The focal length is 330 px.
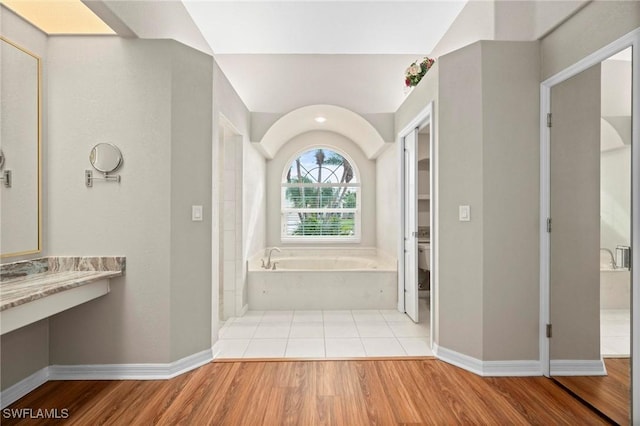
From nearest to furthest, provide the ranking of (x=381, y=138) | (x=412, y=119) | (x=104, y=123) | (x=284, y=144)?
1. (x=104, y=123)
2. (x=412, y=119)
3. (x=381, y=138)
4. (x=284, y=144)

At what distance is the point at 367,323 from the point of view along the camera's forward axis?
11.9 feet

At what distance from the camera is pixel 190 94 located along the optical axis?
257cm

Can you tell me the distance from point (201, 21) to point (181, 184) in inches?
97.3

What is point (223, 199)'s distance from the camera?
382 cm

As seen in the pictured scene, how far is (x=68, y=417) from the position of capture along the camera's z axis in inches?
77.9

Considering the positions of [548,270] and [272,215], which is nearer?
[548,270]

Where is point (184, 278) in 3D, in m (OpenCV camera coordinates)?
(-1.04, 0.50, 2.54)

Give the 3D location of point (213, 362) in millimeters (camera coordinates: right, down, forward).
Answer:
(-856, 1201, 2666)

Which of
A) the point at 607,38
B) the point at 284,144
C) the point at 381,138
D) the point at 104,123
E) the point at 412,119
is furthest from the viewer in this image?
the point at 284,144

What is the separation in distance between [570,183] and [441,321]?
1.39 meters

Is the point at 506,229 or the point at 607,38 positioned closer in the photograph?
the point at 607,38

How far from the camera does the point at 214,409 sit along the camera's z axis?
2.06m

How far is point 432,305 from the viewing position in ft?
9.37

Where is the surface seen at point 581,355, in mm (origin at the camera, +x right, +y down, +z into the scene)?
(1756, 957, 2229)

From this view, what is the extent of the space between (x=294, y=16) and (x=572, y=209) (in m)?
3.36

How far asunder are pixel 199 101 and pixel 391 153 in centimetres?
281

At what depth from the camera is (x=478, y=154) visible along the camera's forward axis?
252cm

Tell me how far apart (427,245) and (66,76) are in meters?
3.98

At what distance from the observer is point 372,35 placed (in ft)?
13.6

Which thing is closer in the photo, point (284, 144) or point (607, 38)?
point (607, 38)

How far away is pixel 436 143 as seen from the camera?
9.13 ft

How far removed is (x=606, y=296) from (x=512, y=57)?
1.77 metres
